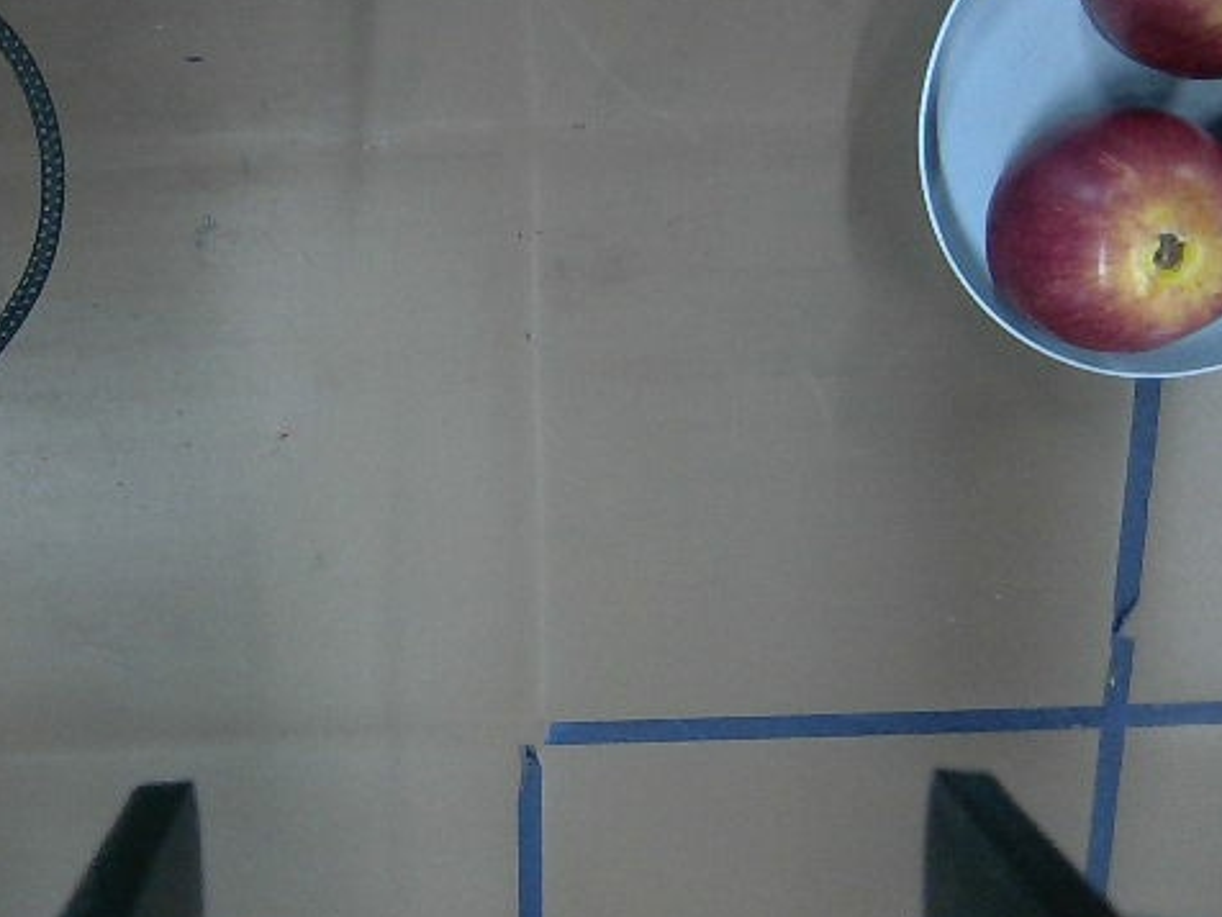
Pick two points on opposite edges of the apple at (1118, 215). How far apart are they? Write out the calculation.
True size ≈ 7.5 cm
Endpoints: (1087, 122), (1161, 344)
Size in the image = √((1161 − 1087)² + (344 − 122)²) = 234 px
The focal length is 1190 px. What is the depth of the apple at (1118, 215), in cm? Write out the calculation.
Distance from the camera = focal length × true size / size in the image = 1190 × 7.5 / 234 = 38.1 cm
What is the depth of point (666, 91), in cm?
42.5
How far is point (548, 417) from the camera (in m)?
0.451
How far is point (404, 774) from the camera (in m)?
0.482
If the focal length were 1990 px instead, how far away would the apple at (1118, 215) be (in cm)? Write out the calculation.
Distance from the camera = focal length × true size / size in the image = 1990 × 7.5 / 234 = 63.8 cm
